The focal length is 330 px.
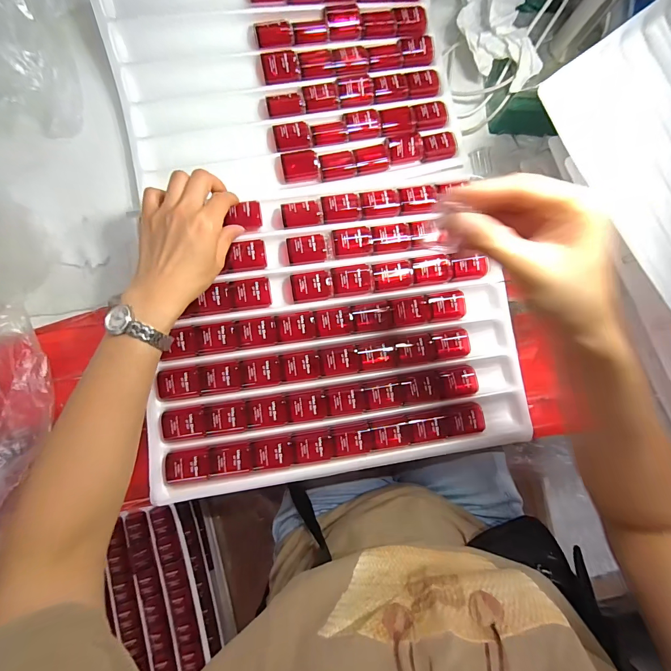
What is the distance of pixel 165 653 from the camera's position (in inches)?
21.04

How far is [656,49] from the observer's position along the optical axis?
28.9 centimetres

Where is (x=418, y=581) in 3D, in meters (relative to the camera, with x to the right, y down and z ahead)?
(0.069, 0.205, 0.274)

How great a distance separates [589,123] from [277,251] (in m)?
0.305

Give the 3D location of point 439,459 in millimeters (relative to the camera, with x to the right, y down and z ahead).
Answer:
(146, 175, 462)

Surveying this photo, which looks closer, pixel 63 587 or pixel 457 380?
pixel 63 587

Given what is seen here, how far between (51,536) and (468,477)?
0.436 m

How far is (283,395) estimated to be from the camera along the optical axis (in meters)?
0.335

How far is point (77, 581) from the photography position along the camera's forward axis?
22.5 centimetres

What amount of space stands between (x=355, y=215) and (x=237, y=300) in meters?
0.157

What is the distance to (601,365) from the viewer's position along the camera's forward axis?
0.221m

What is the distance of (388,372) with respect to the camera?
1.132 ft

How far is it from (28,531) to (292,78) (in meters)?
0.499

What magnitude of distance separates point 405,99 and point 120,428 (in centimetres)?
47.3

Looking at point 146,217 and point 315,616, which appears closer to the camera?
point 315,616

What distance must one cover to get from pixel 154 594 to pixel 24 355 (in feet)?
1.576

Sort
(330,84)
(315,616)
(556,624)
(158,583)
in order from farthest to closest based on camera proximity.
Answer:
(158,583) → (330,84) → (315,616) → (556,624)

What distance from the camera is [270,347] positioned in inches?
13.37

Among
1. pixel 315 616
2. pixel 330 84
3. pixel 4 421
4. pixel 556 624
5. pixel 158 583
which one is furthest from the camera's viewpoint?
pixel 158 583

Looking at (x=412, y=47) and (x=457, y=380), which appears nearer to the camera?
(x=457, y=380)

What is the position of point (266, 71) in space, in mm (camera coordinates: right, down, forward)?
(-82, -314, 391)

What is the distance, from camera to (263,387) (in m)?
0.333

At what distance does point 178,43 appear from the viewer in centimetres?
41.1
